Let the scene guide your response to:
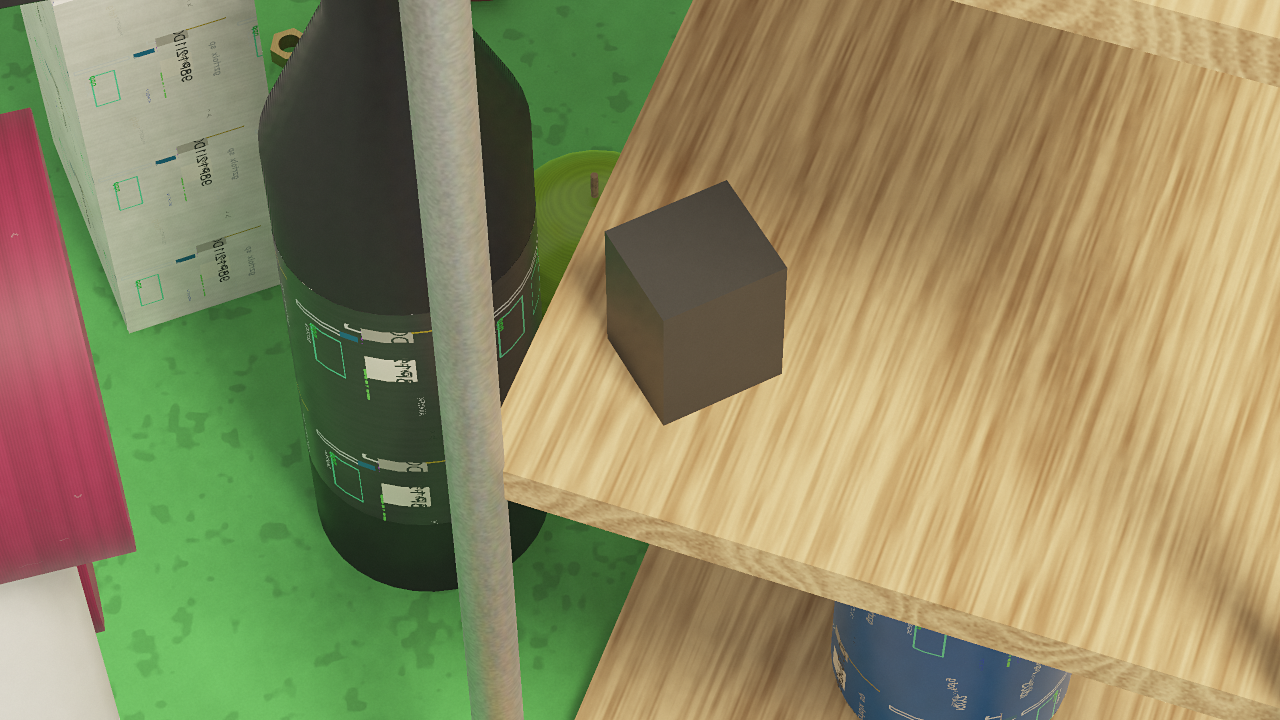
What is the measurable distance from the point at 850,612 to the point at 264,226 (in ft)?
0.83

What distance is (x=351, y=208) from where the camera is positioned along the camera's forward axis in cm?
87.3

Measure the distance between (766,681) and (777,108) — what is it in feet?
0.74

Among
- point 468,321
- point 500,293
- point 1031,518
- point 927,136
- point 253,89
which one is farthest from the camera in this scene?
point 253,89

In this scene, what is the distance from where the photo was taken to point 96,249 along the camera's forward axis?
1105 mm

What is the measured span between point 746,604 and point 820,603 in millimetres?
23

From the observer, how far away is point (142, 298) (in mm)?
1075

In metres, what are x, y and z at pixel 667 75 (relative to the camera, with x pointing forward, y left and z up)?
(0.848, -0.007, 0.075)

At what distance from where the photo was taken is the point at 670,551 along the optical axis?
3.353ft

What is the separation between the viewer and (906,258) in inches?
32.03

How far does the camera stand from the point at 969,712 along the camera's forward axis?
0.95m

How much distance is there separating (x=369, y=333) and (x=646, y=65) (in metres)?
0.27

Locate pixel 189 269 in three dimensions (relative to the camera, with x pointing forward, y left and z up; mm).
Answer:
(1072, 149, 30)

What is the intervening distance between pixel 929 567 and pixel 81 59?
1.138 ft

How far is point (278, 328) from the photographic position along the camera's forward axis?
1.09 m

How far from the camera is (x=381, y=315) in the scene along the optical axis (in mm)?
906

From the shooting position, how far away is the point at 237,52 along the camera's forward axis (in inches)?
39.31

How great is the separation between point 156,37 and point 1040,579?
1.175 ft

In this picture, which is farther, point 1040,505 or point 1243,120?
point 1243,120

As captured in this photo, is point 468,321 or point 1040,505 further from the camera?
point 1040,505

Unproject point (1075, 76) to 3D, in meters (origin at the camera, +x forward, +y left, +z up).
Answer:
(0.847, -0.114, 0.074)

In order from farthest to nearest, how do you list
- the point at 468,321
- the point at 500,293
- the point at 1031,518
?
the point at 500,293 > the point at 1031,518 > the point at 468,321

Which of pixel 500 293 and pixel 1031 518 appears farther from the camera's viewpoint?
pixel 500 293
